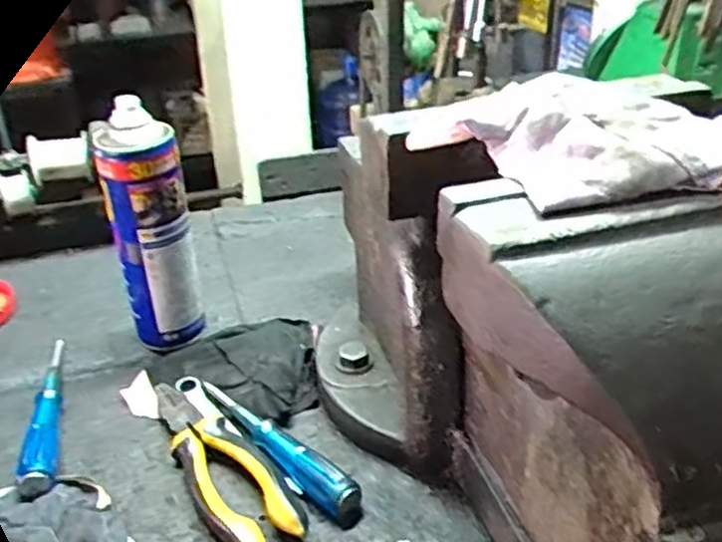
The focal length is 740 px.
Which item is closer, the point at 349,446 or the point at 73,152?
the point at 349,446

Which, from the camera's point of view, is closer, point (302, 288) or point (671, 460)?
point (671, 460)

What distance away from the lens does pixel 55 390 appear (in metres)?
0.642

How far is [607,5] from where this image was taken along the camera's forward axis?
1.563 meters

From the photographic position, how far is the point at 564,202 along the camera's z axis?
1.002 feet

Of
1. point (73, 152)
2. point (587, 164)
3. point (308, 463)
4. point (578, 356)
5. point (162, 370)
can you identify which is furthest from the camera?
point (73, 152)

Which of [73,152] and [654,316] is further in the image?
[73,152]

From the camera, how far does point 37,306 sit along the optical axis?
30.37 inches

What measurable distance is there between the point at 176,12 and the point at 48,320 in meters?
2.117

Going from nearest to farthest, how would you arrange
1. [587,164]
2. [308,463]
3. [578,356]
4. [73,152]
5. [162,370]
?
1. [578,356]
2. [587,164]
3. [308,463]
4. [162,370]
5. [73,152]

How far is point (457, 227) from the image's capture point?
31.0 cm

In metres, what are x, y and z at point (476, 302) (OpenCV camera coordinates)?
(0.047, 0.013, 0.305)

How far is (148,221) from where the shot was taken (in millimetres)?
625

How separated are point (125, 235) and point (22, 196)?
24.4 centimetres

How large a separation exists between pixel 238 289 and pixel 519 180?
0.501 meters

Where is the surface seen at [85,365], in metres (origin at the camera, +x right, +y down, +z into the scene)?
(-0.255, 0.087, 0.686)

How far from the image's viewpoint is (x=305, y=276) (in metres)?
0.834

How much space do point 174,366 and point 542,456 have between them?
0.385 m

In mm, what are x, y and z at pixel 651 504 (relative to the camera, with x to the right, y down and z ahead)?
(116, 93, 297)

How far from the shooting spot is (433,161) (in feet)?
1.309

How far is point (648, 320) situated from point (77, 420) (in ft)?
1.644

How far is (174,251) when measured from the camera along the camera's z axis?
0.652 m

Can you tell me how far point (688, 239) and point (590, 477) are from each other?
11.9 centimetres
